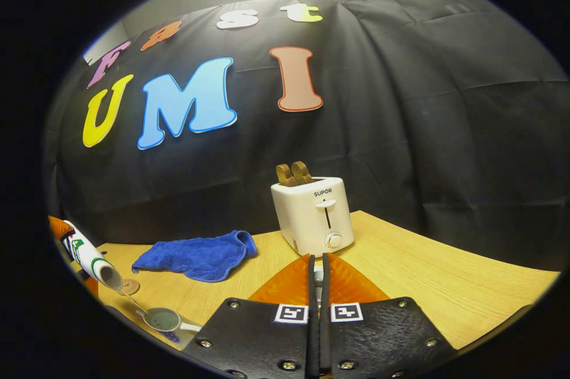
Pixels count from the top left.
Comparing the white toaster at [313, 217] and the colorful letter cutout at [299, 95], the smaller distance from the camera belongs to the white toaster.
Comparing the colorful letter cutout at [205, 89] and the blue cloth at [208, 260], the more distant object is the colorful letter cutout.
